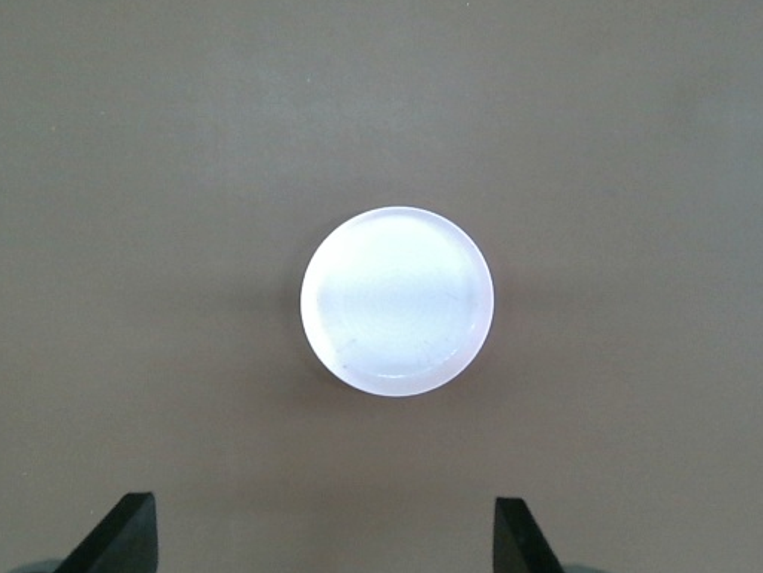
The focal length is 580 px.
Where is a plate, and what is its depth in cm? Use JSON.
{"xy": [399, 285], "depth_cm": 56.5}
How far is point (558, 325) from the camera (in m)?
0.579
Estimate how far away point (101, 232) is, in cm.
54.7
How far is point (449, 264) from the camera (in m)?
0.562
